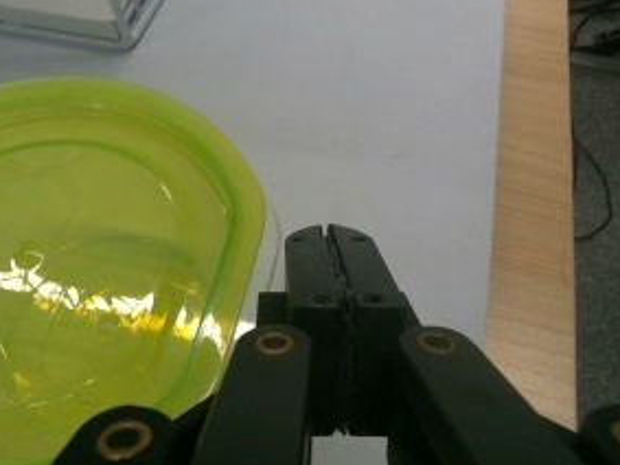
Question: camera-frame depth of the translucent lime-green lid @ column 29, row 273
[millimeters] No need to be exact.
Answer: 164

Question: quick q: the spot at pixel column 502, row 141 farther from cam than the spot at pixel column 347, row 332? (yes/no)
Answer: yes

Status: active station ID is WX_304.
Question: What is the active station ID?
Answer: WX_304

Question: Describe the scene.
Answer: A black gripper with its fingers together points over a white surface with a light wood strip along the right. A translucent lime-green plastic item sits to the left, and part of a grey-framed object shows at the top left. Grey flooring and dark cables are visible beyond the table's edge.

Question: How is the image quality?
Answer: The image is a little soft and grainy, with bright glare on the shiny plastic.

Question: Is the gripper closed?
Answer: Yes, its fingers are together.

